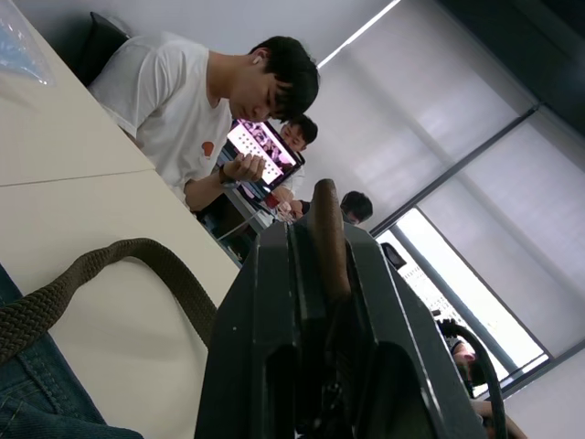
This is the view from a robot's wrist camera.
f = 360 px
**Question:** What depth would a depth sensor at the camera report for the spot at column 58, row 365?
**Answer:** 21.2cm

**Question:** What's the range from the camera to the spot at column 239, row 290?
**Answer:** 6.5cm

**Question:** Measure the spot at column 58, row 365 to the spot at column 187, row 54, straight line.
**Answer:** 82.5cm

**Question:** The spot at column 234, row 69 and the spot at column 153, row 340: which is further from the camera?
**Answer:** the spot at column 234, row 69

